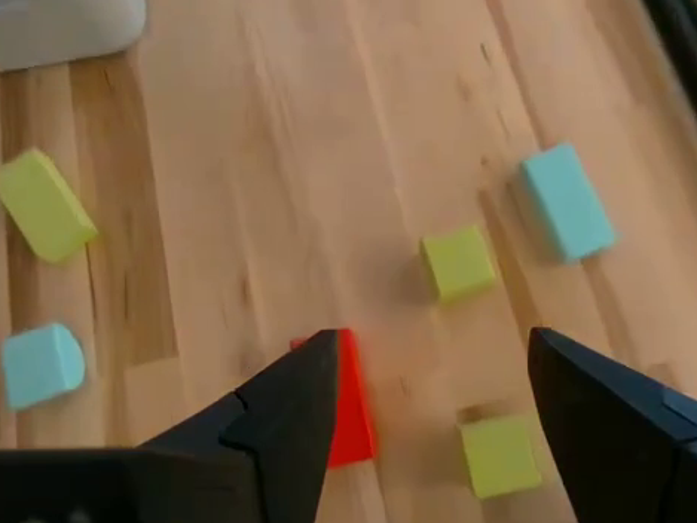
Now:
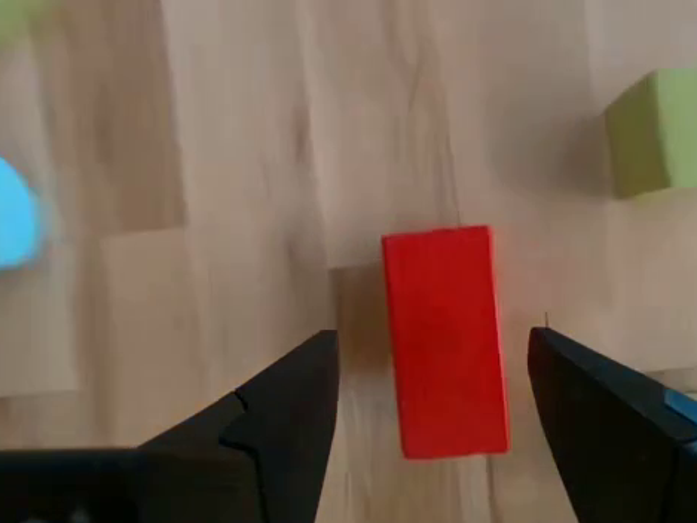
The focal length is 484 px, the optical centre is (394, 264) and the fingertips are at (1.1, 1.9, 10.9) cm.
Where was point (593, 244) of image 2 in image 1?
[423, 333]
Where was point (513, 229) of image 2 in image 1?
[374, 330]
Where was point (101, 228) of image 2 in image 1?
[125, 362]
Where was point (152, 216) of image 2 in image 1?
[156, 351]
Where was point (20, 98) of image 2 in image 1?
[76, 289]
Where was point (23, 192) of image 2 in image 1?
[77, 346]
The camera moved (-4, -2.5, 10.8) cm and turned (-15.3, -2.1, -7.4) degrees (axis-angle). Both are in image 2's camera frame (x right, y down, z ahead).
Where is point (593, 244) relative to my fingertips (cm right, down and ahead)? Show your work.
Same point in image 1: (423, 333)
Lens distortion: small
With the camera's turn undone = (423, 333) rotated by (15.3, 2.1, 7.4) degrees = (440, 208)
Parallax in x = 440 - 593 = -153 px
Pixels from centre = 440 - 394 = 46 px
Depth = (focal length * move right - pixels from centre * move ahead) / parallax = (484 * (-4) - 46 * 10.8) / (-153) = (-1936 - 496.8) / (-153) = -2432.8 / (-153) = 15.9 cm
Right of the camera = (x - centre x) * depth / focal length = (593 - 394) * 15.9 / 484 = 6.5 cm
Down from the camera = (y - centre y) * depth / focal length = (244 - 264) * 15.9 / 484 = -0.7 cm
From the fingertips = (right, down, depth) - fingertips = (6.5, -0.7, 15.9) - (1.1, 1.9, 10.9) = (5.4, -2.6, 5.0) cm
If I closed now, would that point be between the fingertips? no
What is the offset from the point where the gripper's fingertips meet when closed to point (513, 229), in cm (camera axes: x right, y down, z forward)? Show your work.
Same point in image 1: (374, 330)
Lens distortion: small
With the camera's turn undone = (374, 330) rotated by (15.3, 2.1, 7.4) degrees = (392, 198)
Parallax in x = 392 - 513 = -121 px
Pixels from centre = 392 - 394 = -2 px
Depth = (focal length * move right - pixels from centre * move ahead) / parallax = (484 * (-4) - (-2) * 10.8) / (-121) = (-1936 - (-21.6)) / (-121) = -1914.4 / (-121) = 15.8 cm
Right of the camera = (x - centre x) * depth / focal length = (513 - 394) * 15.8 / 484 = 3.9 cm
Down from the camera = (y - centre y) * depth / focal length = (229 - 264) * 15.8 / 484 = -1.1 cm
From the fingertips = (right, down, depth) - fingertips = (3.9, -1.1, 15.8) - (1.1, 1.9, 10.9) = (2.8, -3.0, 4.9) cm
If I closed now, would that point be between the fingertips? no
